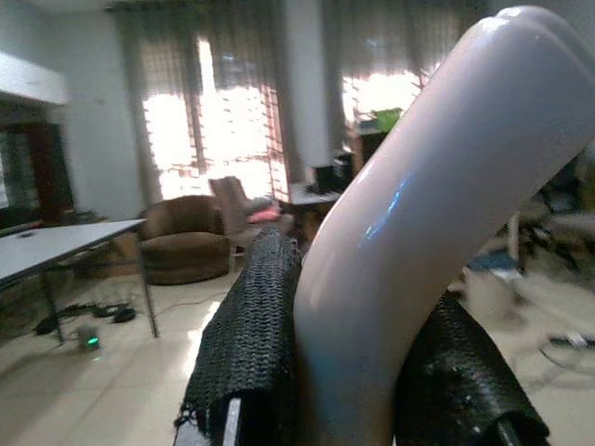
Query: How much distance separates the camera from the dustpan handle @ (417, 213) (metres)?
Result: 0.060 metres.
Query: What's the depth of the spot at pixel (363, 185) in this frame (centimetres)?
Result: 6.7 centimetres.
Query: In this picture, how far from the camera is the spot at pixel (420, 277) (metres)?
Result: 0.061 metres.
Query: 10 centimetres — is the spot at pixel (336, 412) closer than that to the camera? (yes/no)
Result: Yes.
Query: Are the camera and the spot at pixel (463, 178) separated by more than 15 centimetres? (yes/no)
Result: No.
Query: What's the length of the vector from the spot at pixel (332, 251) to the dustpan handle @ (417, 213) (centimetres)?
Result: 1.5 centimetres.
